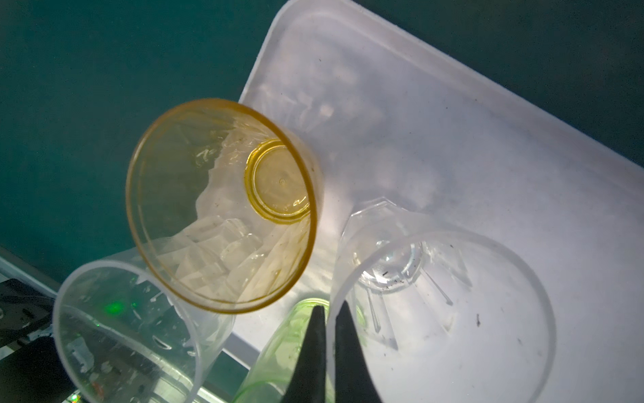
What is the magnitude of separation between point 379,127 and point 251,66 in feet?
0.341

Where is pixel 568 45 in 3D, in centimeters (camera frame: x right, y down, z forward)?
(14.9, -8.8, 13.1)

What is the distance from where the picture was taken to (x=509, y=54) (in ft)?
0.448

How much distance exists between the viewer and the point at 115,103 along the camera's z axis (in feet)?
0.628

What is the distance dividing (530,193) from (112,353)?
271 millimetres

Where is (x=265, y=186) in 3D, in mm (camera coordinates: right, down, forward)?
(-42, -11, 170)

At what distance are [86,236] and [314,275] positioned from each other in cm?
22.9

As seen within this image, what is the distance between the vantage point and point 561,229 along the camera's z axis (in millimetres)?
152

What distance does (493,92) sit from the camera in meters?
0.140

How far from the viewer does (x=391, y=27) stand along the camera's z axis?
0.139 meters

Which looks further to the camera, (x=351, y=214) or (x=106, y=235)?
(x=106, y=235)

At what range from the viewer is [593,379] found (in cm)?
16.9

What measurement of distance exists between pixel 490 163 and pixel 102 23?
31.5 cm

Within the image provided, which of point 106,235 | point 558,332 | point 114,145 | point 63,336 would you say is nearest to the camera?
point 63,336

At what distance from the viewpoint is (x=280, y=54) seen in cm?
15.5

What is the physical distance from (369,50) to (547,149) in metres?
0.128

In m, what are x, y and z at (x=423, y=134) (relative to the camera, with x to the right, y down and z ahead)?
(0.069, -0.043, 0.153)

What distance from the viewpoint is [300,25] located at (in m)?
0.148

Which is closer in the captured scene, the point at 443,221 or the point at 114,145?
the point at 443,221

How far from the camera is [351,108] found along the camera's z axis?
15.6 centimetres

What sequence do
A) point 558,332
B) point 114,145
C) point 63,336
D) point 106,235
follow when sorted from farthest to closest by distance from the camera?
point 106,235, point 114,145, point 558,332, point 63,336

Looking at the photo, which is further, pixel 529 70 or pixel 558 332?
pixel 558 332

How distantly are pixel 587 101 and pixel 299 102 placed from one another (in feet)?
0.594
